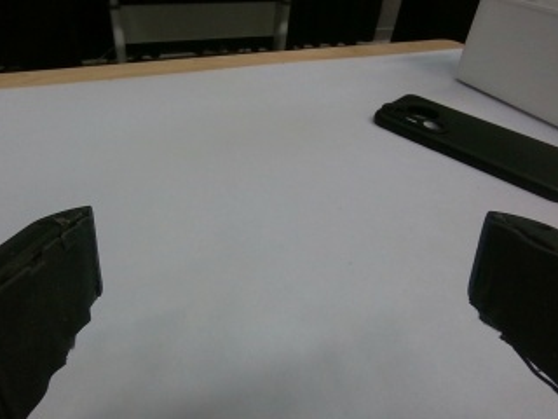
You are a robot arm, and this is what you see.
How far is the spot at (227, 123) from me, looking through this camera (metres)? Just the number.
0.325
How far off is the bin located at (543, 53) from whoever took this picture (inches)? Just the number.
14.9
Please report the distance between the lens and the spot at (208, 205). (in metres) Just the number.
0.239
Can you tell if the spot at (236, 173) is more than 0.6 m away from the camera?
Nope
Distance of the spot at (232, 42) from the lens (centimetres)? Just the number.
181.1
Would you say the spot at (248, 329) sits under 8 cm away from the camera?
Nope
